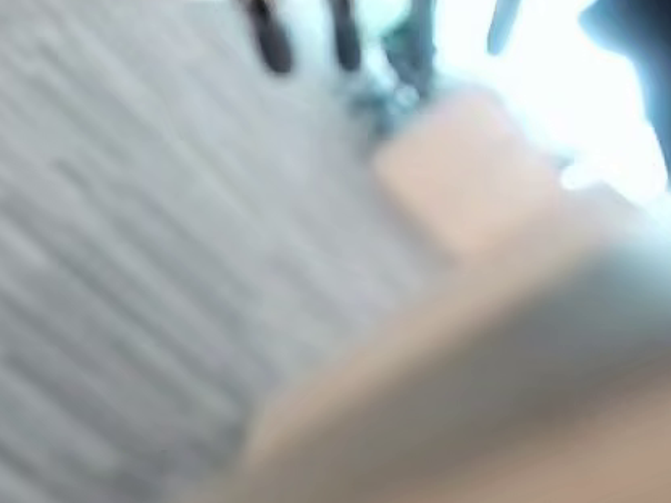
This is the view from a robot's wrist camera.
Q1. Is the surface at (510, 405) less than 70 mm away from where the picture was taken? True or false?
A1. false

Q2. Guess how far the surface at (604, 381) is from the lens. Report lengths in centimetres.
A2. 8.6

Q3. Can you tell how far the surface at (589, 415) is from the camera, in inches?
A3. 3.3

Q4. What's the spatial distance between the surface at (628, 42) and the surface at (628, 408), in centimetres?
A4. 5.9

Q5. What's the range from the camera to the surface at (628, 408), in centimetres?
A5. 7.9

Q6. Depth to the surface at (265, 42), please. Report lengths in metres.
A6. 0.128

